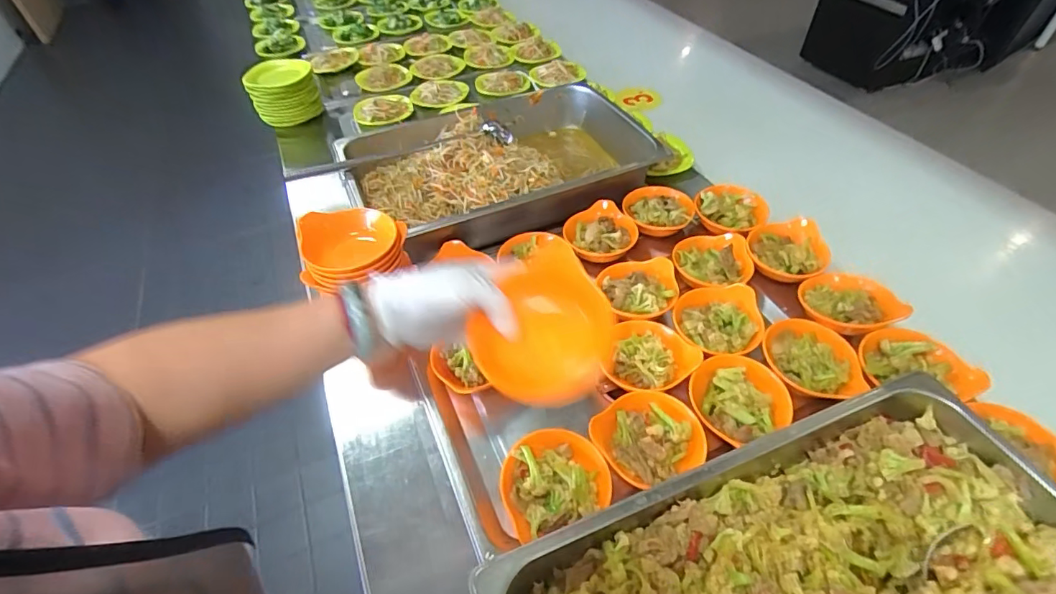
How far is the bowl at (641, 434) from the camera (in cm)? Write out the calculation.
Endpoints: (623, 394), (681, 473)
Actual span ≈ 11.5 cm
Span in the image = sqrt((681 - 623)^2 + (473 - 394)^2) = 98 px
Focal length ≈ 500 px
Depth = focal length * actual span / span in the image = 500 * 11.5 / 98 = 58.7 cm
